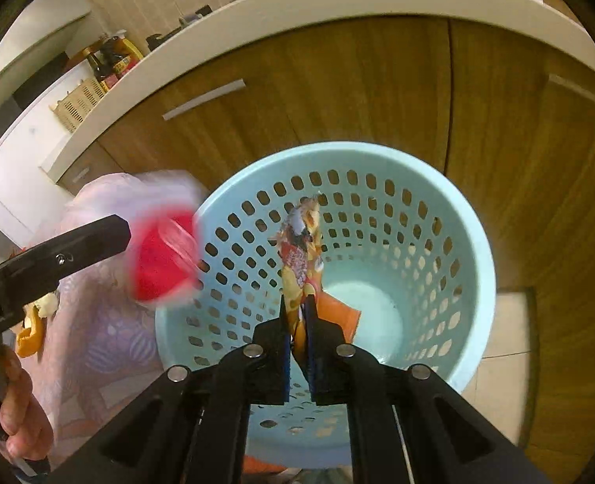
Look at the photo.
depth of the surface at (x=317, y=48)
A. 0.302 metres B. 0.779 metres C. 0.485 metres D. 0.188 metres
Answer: D. 0.188 metres
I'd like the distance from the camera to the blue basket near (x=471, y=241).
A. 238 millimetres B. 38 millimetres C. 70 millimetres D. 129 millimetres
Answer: D. 129 millimetres
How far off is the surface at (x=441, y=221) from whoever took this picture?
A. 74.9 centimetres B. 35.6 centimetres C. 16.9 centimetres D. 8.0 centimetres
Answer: C. 16.9 centimetres
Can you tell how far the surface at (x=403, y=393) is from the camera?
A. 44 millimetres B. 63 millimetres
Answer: B. 63 millimetres
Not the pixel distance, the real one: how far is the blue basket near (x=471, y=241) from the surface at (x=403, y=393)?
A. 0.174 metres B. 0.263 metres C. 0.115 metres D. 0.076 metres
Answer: C. 0.115 metres
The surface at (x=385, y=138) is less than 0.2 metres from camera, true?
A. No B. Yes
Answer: A. No
